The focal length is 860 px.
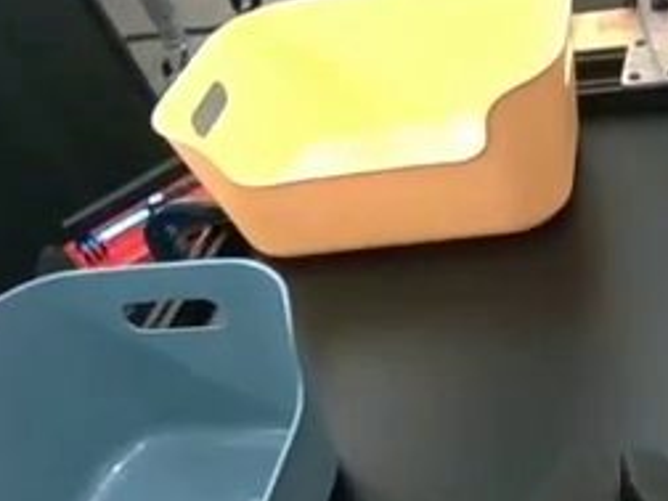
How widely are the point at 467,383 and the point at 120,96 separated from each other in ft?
5.42

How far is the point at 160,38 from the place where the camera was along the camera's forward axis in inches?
128.07

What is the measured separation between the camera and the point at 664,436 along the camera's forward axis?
41.3 centimetres

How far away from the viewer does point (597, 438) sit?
427 mm

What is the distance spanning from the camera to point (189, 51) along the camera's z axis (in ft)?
10.79

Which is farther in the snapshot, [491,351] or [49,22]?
[49,22]

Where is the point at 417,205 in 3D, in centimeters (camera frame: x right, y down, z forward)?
(5.6, -2.9, 57.2)

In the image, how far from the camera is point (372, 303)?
0.58 m

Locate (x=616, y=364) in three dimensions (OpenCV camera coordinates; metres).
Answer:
(0.158, 0.063, 0.462)

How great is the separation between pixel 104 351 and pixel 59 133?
58.57 inches

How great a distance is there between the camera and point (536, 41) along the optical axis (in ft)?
2.12

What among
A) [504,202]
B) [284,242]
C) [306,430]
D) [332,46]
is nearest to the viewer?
[306,430]

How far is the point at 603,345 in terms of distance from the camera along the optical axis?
1.562 feet

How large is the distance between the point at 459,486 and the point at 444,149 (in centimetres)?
32.7

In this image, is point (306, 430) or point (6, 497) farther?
point (6, 497)

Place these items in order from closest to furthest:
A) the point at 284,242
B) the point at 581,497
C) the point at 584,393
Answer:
1. the point at 581,497
2. the point at 584,393
3. the point at 284,242

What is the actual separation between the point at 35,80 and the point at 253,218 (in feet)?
4.53

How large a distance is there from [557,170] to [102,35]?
5.214ft

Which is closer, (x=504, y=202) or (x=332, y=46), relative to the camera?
(x=504, y=202)

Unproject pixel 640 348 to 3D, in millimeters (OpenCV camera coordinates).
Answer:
(173, 55, 464)

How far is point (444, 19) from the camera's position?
0.67 meters

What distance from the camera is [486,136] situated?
0.52 meters

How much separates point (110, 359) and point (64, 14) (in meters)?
1.54
